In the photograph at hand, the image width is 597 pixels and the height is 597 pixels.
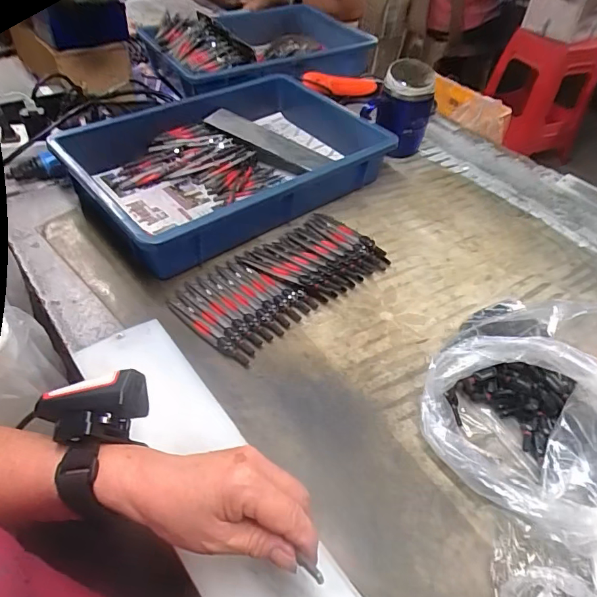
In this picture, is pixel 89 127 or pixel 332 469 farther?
pixel 89 127

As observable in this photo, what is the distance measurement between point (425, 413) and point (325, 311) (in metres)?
0.174

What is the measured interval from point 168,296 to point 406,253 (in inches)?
12.59

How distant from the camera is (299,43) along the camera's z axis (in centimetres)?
105.1

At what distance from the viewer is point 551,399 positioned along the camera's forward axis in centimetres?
46.3

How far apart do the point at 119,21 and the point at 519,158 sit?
2.508ft

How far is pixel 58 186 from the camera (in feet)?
2.248

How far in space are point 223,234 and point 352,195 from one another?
9.48 inches

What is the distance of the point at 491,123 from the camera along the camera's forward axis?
3.848 ft

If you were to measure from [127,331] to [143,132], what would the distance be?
0.386 metres

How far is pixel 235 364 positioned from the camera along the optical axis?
488 mm

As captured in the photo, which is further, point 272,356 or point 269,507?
point 272,356

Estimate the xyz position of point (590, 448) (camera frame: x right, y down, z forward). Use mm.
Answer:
(268, 138, 421)

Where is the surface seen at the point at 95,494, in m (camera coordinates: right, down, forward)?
(-0.125, 0.120, 0.283)

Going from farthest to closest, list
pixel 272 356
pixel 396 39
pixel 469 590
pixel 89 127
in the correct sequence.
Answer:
pixel 396 39 → pixel 89 127 → pixel 272 356 → pixel 469 590

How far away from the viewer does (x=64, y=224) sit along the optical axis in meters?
0.624

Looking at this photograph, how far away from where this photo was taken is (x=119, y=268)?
574mm

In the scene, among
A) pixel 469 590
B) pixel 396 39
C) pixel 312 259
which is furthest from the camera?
pixel 396 39

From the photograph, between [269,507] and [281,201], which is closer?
[269,507]

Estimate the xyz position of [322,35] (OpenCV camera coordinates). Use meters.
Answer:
(0.054, -0.587, 1.026)

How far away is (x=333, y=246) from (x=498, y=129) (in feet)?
2.751

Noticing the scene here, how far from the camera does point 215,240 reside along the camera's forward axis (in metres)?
0.577

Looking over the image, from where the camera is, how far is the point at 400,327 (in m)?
0.541
